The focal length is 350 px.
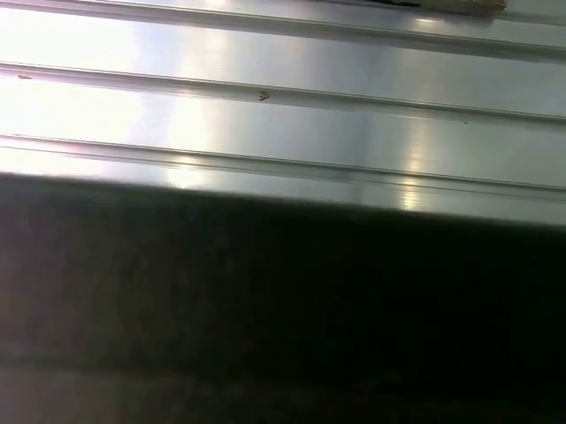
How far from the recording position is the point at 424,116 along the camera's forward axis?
197 millimetres

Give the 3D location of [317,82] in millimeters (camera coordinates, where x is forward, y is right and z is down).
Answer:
(195, 21, -74)

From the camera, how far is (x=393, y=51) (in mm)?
195

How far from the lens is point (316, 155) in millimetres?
197

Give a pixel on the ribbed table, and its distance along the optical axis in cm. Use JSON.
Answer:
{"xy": [283, 114], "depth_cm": 19.7}

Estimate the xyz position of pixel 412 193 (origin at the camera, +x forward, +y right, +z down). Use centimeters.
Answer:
(19.6, 7.4, -1.3)

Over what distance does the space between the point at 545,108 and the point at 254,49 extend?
166mm

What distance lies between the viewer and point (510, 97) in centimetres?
19.5

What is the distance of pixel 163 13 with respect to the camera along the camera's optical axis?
19.5 centimetres

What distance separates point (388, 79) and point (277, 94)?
63mm

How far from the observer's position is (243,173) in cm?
19.7

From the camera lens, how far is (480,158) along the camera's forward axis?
19.7 centimetres

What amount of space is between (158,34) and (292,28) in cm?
7.5

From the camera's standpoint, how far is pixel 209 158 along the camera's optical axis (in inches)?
7.73

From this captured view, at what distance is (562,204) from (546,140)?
1.46 inches
